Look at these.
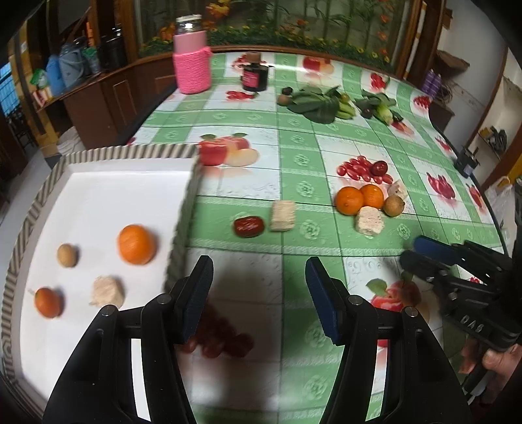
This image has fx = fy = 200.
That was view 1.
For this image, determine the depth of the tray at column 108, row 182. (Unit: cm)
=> Approximately 19.9 cm
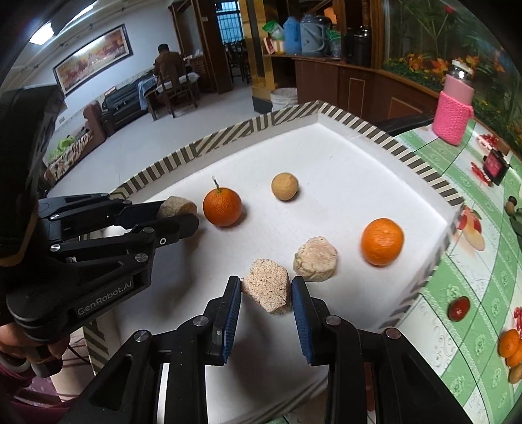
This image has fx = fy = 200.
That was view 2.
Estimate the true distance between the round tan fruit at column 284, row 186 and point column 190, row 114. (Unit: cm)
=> Approximately 295.0 cm
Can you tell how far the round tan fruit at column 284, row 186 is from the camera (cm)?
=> Approximately 16.2 cm
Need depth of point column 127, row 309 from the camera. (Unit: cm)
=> Approximately 13.2 cm
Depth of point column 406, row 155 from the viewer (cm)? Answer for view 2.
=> Approximately 16.3 cm
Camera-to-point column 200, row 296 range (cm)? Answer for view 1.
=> Approximately 9.1 cm
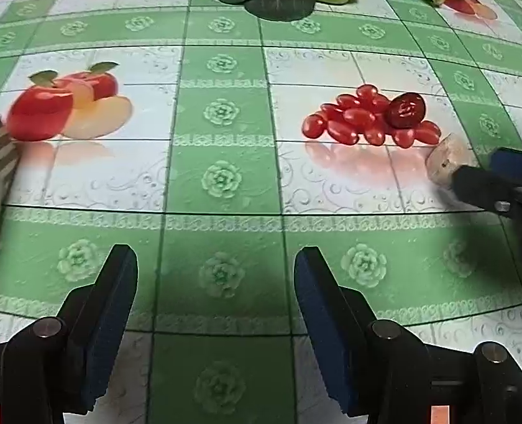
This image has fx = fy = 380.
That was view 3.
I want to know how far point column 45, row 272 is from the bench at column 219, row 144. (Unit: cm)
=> Approximately 11.5 cm
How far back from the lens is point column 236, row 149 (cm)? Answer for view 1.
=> Approximately 25.7 cm
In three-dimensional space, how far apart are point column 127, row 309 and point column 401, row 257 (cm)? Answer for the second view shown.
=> Approximately 23.0 cm
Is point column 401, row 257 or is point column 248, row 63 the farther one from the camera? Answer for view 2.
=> Point column 248, row 63
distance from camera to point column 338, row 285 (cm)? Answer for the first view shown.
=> Approximately 8.7 cm
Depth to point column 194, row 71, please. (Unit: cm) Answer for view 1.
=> Approximately 32.6 cm
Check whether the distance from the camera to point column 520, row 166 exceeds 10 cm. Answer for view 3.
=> Yes
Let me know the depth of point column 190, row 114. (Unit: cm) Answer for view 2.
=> Approximately 238.8 cm
